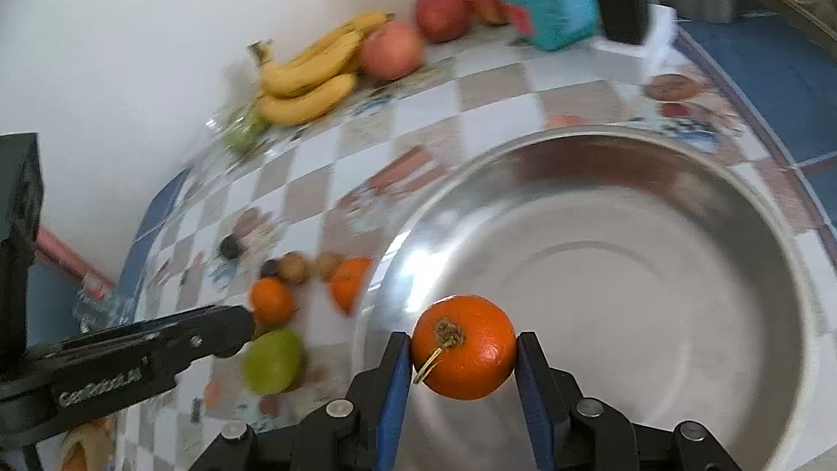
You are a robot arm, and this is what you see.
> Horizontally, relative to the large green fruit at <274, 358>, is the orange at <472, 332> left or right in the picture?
right
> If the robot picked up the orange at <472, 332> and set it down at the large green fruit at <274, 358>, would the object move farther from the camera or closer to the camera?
farther
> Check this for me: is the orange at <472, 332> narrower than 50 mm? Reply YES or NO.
YES
